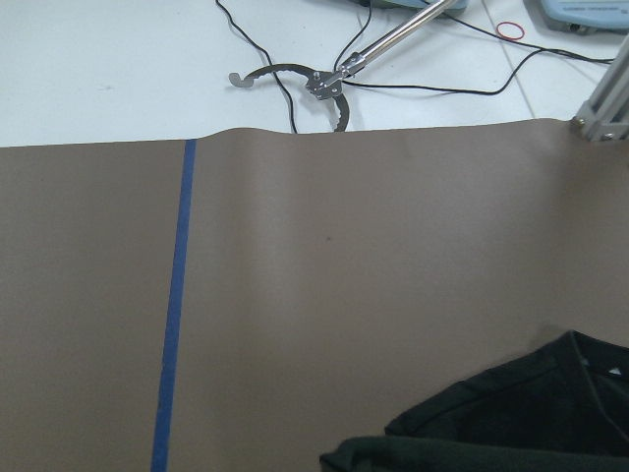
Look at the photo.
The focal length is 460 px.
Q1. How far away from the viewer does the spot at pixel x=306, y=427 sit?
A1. 11.8 inches

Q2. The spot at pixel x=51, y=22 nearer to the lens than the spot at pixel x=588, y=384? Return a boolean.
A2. false

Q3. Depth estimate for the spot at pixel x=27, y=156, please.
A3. 16.5 inches

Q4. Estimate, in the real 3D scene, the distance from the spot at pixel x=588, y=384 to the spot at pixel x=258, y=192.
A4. 11.2 inches

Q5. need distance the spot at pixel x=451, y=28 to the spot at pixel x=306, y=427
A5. 24.4 inches

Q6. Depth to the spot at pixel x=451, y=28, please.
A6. 26.9 inches

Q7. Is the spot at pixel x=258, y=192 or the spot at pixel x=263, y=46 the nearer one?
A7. the spot at pixel x=258, y=192

